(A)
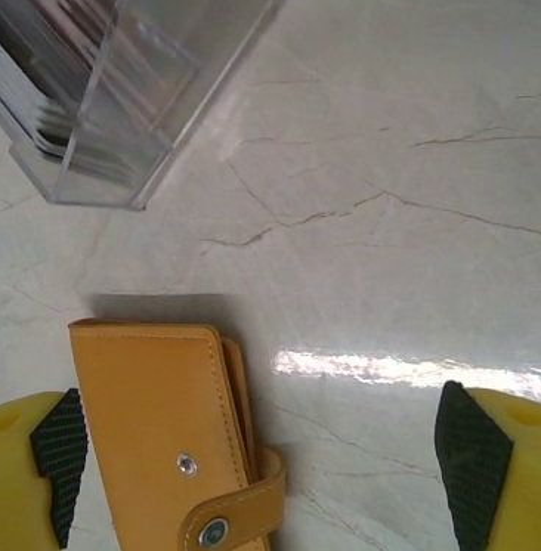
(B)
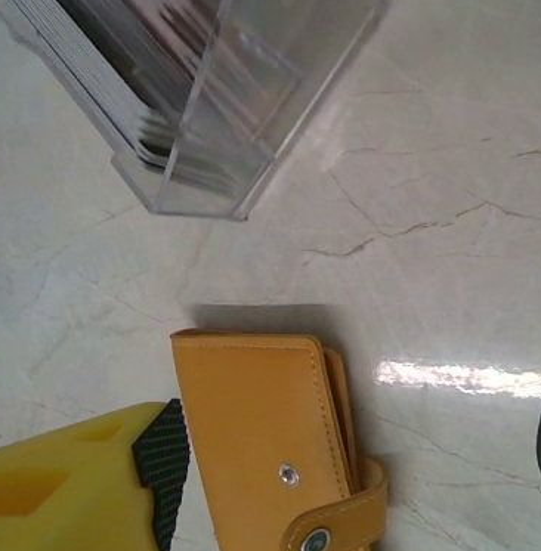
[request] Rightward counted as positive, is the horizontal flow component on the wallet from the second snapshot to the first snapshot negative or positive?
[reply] negative
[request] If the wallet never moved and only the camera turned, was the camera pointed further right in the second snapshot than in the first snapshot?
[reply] no
